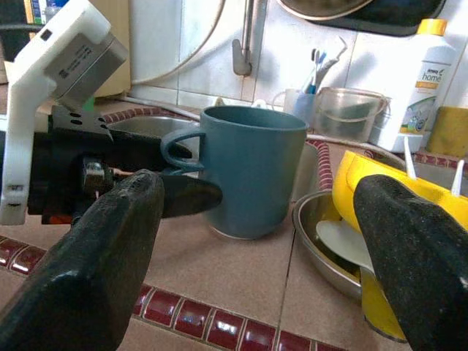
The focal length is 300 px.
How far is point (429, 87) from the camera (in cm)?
51.8
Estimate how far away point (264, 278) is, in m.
0.205
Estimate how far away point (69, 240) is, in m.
0.060
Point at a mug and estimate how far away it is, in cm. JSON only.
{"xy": [251, 146], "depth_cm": 20.0}
